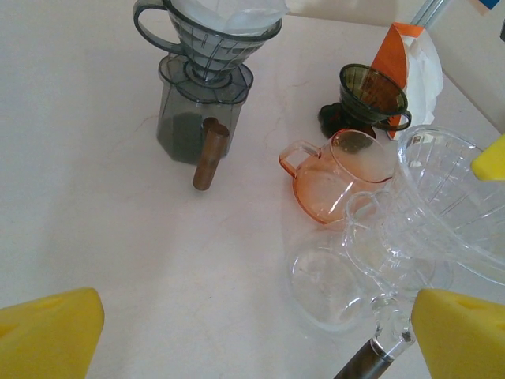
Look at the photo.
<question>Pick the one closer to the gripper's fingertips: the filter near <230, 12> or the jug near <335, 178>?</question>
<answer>The filter</answer>
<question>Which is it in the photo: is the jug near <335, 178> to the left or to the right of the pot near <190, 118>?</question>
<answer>Right</answer>
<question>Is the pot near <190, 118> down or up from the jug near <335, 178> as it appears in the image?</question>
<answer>Up</answer>
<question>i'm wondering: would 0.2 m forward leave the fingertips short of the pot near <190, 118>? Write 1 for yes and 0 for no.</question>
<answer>1</answer>
